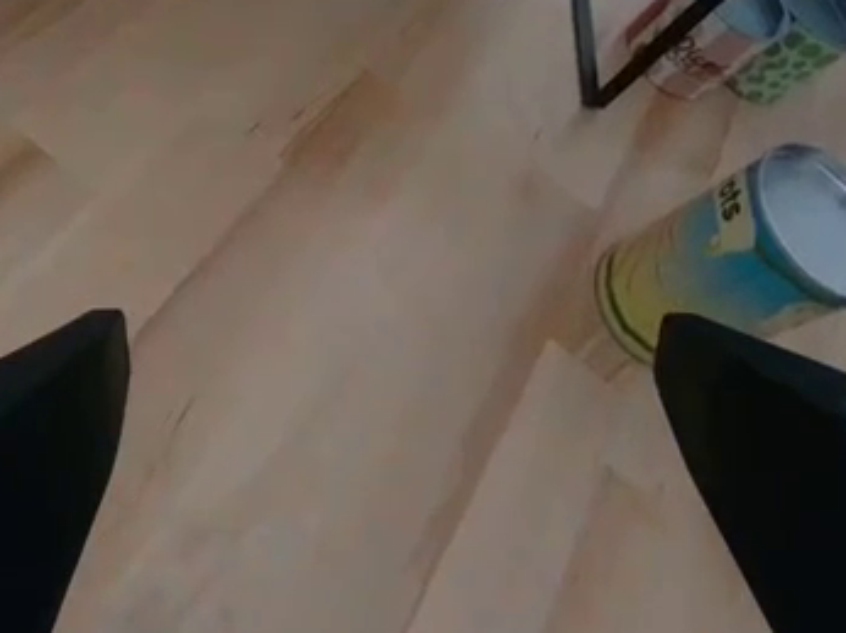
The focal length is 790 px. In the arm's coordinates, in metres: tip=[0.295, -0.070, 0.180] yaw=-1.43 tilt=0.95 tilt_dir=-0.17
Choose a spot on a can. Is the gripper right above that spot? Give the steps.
Can: pixel (773, 255)
Where the gripper would land: (141, 543)
Error right in the image ~ 0.199 m
Error up in the image ~ 0.096 m
Image right, in the arm's axes = (cos(yaw), sin(yaw)) = (cos(-1.43), sin(-1.43)) = (0.140, -0.990)
Image up, in the arm's axes = (-sin(yaw), cos(yaw)) = (0.990, 0.140)
Move = error right * image right + error up * image up = 0.199 * (0.140, -0.990) + 0.096 * (0.990, 0.140) = (0.123, -0.184) m
New position = tip + move = (0.295, -0.070) + (0.123, -0.184) = (0.418, -0.254) m
Distance to move = sqrt(0.123**2 + (-0.184)**2) = 0.221 m
Lined up (within 0.02 m)? 0.221 >= 0.02, so no
